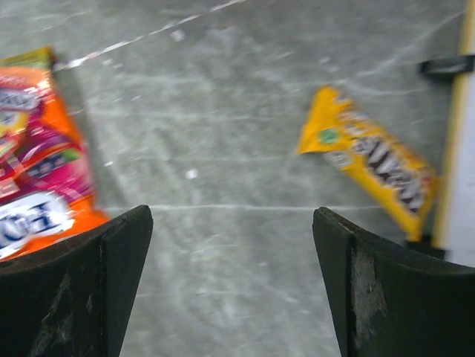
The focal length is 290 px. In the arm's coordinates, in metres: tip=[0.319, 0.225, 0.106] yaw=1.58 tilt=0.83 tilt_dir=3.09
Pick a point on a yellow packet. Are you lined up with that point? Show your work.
Yellow packet: pixel (398, 178)
Where the gripper would land if it went straight down: (231, 190)
Offset right in the picture ≈ 0.125 m
Offset up in the picture ≈ 0.013 m
Picture right, in the arm's axes = (cos(yaw), sin(yaw)) = (cos(1.58), sin(1.58)) = (-0.009, 1.000)
Picture up, in the arm's axes = (-sin(yaw), cos(yaw)) = (-1.000, -0.009)
Move = offset right × picture right + offset up × picture up = 0.125 × (-0.009, 1.000) + 0.013 × (-1.000, -0.009) = (-0.014, 0.125) m
New position = tip + move = (0.319, 0.225) + (-0.014, 0.125) = (0.305, 0.350) m
Distance to move = √((-0.014)² + 0.125²) = 0.126 m
Lined up (within 0.02 m)? 0.126 ≥ 0.02, so no
